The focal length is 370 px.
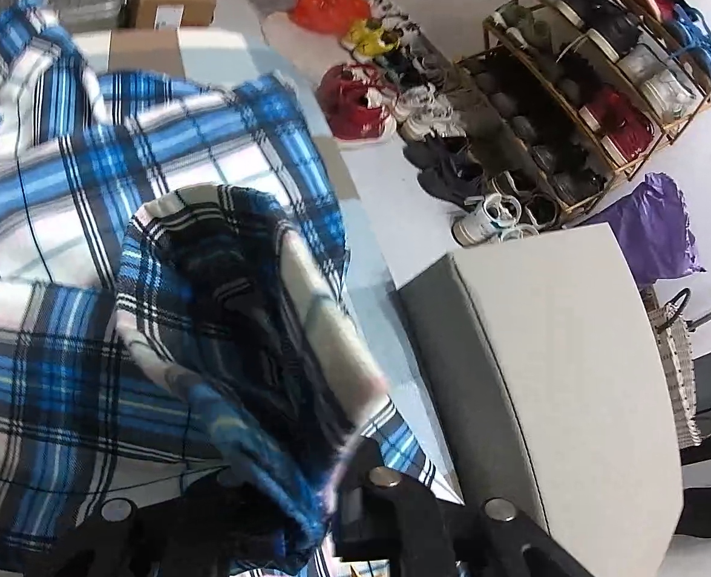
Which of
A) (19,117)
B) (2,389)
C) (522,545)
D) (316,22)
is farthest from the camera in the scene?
(316,22)

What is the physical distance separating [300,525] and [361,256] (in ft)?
0.474

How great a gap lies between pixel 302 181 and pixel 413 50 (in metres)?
1.226

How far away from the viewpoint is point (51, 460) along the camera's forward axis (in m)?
0.090

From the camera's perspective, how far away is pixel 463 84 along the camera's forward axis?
1.075m

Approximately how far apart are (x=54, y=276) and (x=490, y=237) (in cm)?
94.1

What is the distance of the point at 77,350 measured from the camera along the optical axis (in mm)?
105

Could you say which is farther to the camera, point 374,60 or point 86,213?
point 374,60

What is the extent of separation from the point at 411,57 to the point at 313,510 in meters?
1.312

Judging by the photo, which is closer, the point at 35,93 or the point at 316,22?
the point at 35,93

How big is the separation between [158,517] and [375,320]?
139mm

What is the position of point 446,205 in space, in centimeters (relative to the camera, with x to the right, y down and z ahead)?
(25.2, -22.7, 98.0)

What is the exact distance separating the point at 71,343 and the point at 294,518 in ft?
0.337

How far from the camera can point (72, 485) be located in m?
0.092

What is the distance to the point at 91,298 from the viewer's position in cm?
11.4

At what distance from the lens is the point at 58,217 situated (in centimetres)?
12.0

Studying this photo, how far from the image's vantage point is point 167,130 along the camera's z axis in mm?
153

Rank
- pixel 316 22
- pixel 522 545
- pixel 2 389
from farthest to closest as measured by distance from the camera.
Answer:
pixel 316 22 > pixel 2 389 > pixel 522 545

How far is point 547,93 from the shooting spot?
2.959 feet

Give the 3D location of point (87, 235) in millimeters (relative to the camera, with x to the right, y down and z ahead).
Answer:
(-111, -25, 125)

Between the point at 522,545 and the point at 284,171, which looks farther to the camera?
the point at 284,171

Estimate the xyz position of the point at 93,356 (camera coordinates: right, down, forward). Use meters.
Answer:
(-0.093, 0.023, 0.108)

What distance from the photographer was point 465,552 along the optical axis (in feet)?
0.206
